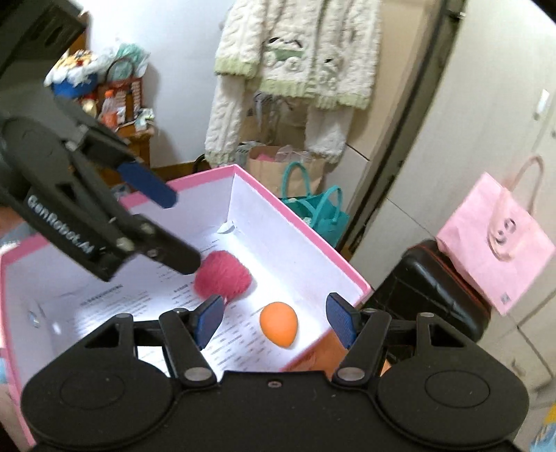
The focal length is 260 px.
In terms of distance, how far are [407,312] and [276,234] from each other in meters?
0.60

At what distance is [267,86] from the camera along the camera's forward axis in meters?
0.69

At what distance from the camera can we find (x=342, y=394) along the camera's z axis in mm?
51

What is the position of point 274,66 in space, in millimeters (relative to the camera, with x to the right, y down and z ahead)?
(3, -518, 647)

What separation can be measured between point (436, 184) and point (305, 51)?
22.79 inches

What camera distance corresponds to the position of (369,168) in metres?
1.00

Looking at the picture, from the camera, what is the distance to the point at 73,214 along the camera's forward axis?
8.0 cm

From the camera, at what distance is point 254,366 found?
24.3cm

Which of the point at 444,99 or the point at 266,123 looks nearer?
the point at 444,99

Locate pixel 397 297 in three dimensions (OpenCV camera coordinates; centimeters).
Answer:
(37.0, 17.0, 70.3)

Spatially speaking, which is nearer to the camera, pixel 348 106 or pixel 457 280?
pixel 457 280

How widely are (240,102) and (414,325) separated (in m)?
0.85

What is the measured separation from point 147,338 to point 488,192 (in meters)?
0.78

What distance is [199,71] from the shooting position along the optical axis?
108.3 cm

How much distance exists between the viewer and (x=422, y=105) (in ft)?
2.24

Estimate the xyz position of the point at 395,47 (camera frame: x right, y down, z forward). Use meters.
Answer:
(0.449, -0.712, 0.672)

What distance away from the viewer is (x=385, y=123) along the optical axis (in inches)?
34.02

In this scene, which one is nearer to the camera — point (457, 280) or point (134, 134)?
point (457, 280)

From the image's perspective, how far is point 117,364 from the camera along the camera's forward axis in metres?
0.05

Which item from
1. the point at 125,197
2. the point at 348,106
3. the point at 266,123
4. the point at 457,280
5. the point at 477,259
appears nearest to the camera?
the point at 125,197

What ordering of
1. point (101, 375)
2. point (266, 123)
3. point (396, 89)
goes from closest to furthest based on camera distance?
point (101, 375) < point (396, 89) < point (266, 123)

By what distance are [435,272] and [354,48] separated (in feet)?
2.52

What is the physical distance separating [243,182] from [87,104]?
1.00m
